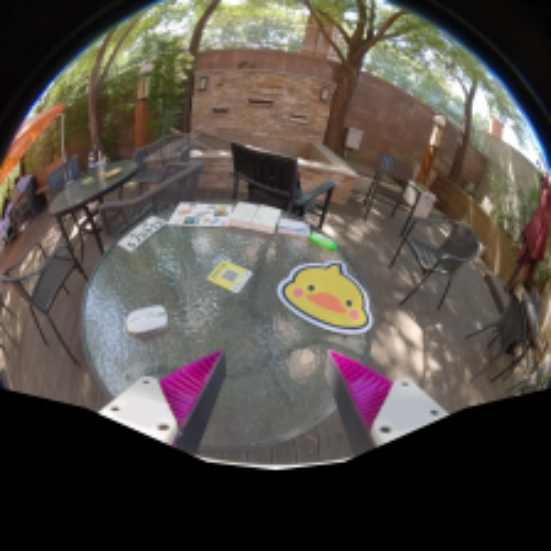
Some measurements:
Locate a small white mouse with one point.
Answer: [148, 318]
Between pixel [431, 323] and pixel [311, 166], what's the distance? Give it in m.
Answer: 2.09
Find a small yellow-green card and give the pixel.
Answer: [227, 276]
